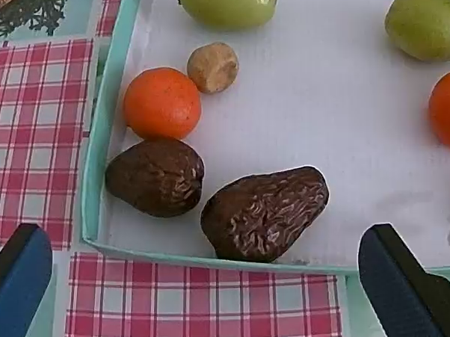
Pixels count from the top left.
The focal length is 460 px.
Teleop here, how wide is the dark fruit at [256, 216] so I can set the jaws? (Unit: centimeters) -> 3.5 cm
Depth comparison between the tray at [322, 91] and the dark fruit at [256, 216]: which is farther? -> the tray
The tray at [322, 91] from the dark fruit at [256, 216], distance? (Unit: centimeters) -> 8.6 cm
